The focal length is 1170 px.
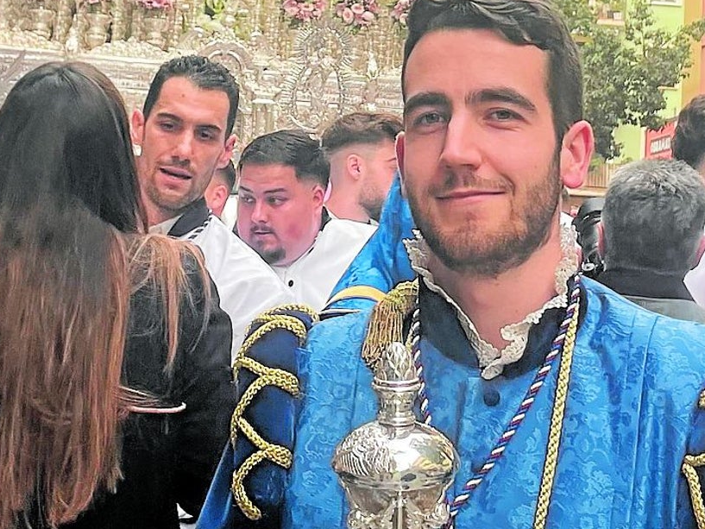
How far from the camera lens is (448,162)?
1.33 meters

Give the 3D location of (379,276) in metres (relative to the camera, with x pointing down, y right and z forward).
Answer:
(0.03, 0.06, 2.62)

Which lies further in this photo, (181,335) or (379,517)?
(181,335)

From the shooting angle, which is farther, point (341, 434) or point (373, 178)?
point (373, 178)

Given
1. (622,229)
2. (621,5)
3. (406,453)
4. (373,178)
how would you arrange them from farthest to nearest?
1. (621,5)
2. (373,178)
3. (622,229)
4. (406,453)

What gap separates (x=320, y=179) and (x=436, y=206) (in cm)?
274

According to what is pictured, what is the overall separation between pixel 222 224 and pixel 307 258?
0.82 metres

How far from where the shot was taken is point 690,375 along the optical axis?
54.9 inches

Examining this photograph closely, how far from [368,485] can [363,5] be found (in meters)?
10.2

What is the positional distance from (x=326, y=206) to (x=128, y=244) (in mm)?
2941

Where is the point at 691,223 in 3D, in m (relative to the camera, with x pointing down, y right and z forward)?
(-0.10, 0.80, 2.74)

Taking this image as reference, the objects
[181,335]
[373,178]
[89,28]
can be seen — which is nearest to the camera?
[181,335]

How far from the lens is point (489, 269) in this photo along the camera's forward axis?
4.55ft

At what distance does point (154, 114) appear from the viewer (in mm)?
3296

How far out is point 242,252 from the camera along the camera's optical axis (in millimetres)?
3604

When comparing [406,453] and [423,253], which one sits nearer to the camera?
[406,453]

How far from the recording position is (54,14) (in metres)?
10.8

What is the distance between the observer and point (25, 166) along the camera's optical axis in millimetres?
2097

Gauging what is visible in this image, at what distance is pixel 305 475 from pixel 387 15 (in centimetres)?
1062

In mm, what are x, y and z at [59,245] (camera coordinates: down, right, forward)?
(-32, -505, 2054)

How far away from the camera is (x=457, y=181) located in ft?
4.37

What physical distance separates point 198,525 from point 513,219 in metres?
0.58

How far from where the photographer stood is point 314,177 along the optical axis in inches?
160
